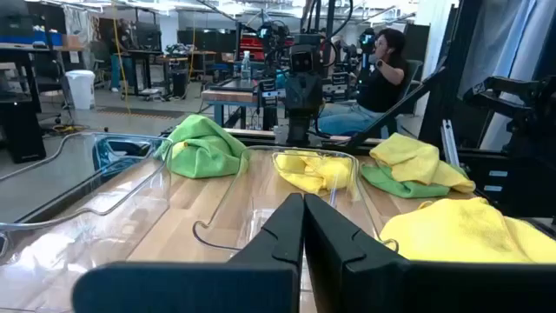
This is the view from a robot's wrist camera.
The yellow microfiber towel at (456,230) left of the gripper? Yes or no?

No.

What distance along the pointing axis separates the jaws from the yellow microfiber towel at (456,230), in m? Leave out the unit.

0.16

